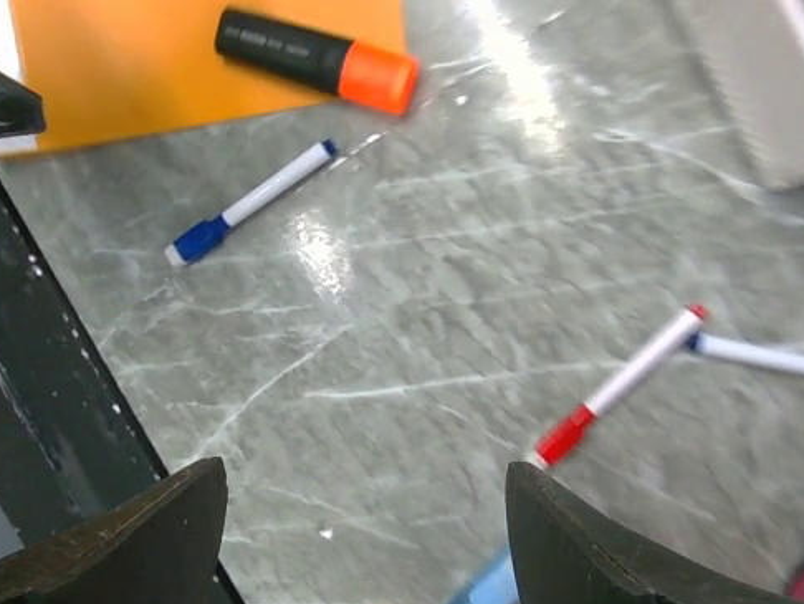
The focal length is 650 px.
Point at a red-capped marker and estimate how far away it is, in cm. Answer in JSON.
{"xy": [550, 450], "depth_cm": 32.9}
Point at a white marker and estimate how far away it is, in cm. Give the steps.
Position in the image: (209, 232)
Edge pixels: (171, 261), (333, 144)
Size in pixels = sqrt((333 - 171)^2 + (261 - 144)^2) = 200 px
Real size: about 11.0 cm
Distance from the camera = focal length * real size / size in pixels = 650 * 11.0 / 200 = 35.8 cm
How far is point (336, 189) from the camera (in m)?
0.34
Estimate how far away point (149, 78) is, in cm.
35.4
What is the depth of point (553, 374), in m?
0.34
